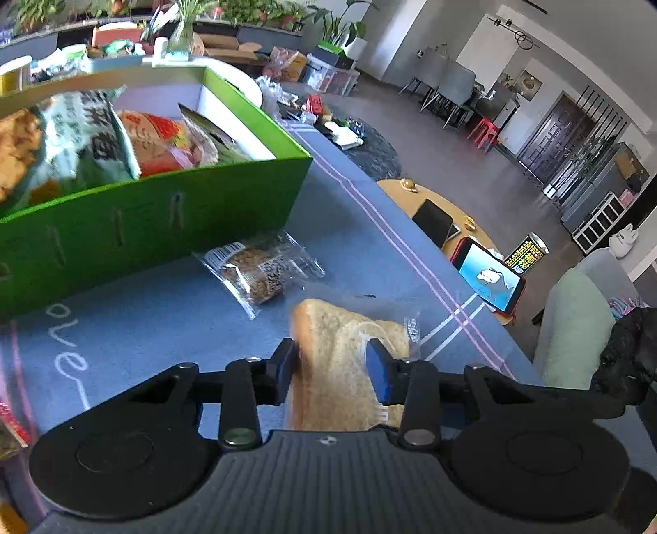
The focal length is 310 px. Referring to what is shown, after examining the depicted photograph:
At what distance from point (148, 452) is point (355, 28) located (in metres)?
3.260

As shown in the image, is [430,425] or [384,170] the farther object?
[384,170]

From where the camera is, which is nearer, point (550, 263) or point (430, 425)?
point (430, 425)

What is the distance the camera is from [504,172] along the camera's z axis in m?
3.561

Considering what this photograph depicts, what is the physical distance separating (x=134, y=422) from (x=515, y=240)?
2.593 metres

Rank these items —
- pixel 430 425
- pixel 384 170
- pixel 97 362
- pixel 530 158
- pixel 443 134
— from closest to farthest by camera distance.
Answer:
pixel 430 425
pixel 97 362
pixel 384 170
pixel 443 134
pixel 530 158

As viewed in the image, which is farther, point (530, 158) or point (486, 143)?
point (530, 158)

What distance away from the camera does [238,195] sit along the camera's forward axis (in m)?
0.179

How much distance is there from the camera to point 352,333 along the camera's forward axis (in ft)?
0.491

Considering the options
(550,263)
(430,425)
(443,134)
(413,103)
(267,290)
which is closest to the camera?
(430,425)

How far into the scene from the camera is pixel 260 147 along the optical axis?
9.11 inches

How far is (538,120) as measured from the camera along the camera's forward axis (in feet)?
13.327

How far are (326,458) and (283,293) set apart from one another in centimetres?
14.7

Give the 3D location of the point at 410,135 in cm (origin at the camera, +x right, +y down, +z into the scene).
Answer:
(75.4, -126.7, 254.2)

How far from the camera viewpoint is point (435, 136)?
9.653 ft

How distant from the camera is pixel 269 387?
9.3cm

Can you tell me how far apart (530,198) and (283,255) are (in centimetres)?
430.6

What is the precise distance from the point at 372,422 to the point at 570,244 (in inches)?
172.49

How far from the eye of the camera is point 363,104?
8.570 ft

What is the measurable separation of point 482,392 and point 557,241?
12.691 ft

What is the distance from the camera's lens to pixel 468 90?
9.626 feet

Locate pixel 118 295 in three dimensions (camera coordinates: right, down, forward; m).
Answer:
(-0.125, 0.013, 0.152)

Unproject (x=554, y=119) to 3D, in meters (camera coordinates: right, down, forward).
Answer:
(3.991, -2.730, 3.806)
